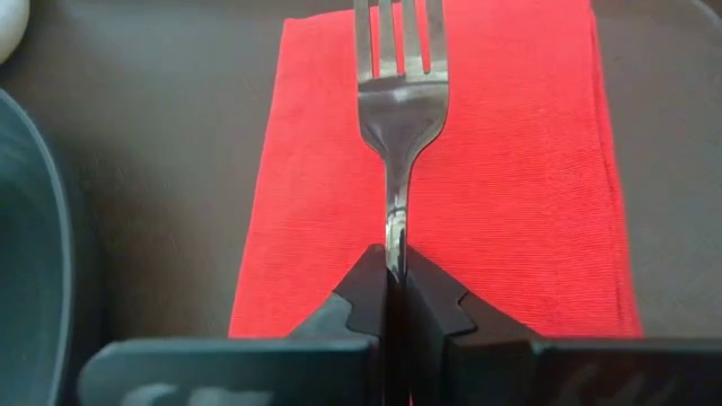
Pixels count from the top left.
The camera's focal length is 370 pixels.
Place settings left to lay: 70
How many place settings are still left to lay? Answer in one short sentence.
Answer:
There are 70 place settings left to lay.
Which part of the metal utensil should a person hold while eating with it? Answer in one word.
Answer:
Handle
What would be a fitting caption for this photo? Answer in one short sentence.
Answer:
A dark gripper holds a silver fork over a red napkin.
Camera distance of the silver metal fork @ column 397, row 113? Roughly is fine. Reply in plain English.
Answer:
It's roughly 10 cm from the lens.
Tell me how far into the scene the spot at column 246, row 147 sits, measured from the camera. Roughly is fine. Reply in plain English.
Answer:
Its depth is about 14 cm.
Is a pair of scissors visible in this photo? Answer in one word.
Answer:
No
